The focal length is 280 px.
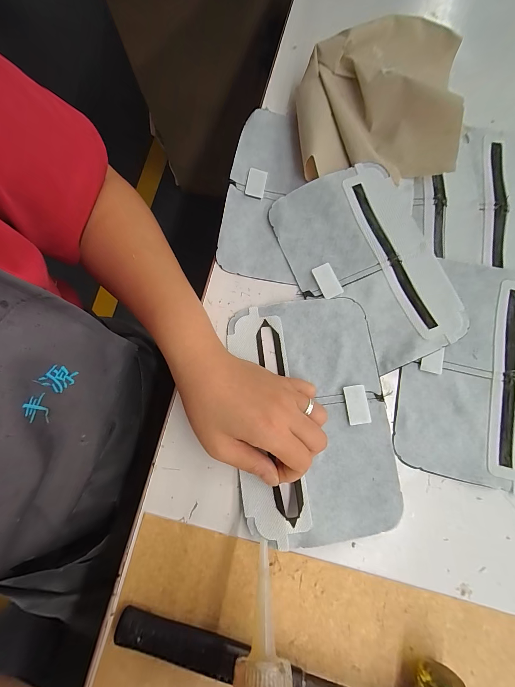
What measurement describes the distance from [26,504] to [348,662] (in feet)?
0.825

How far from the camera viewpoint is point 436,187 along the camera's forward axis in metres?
0.286

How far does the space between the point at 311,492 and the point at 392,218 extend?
10.47 inches

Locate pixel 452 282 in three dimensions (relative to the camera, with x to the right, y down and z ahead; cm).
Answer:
(18.7, -5.8, 27.2)

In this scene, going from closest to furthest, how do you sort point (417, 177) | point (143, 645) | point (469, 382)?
1. point (143, 645)
2. point (469, 382)
3. point (417, 177)

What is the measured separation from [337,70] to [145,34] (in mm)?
675

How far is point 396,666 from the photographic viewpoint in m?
0.207

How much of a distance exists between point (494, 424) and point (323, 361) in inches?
6.07

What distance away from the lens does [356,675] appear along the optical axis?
0.675 ft

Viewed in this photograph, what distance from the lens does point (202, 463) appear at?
23.9 cm

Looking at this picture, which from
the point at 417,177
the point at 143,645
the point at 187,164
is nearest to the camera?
the point at 143,645

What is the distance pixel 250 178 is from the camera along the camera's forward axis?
288 mm

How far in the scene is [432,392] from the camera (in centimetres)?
25.0

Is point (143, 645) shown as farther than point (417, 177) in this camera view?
No

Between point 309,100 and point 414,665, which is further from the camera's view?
point 309,100

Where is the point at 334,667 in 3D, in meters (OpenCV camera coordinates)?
(0.057, 0.236, 0.208)

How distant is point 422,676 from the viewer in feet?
0.654

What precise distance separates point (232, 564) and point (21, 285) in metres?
0.238

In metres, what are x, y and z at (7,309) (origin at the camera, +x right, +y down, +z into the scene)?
(-0.127, -0.017, 0.144)

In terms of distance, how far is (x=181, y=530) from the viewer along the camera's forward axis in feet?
0.743

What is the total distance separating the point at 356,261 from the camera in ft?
0.894

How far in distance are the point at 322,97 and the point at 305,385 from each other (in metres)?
0.292

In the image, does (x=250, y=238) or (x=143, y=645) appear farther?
(x=250, y=238)
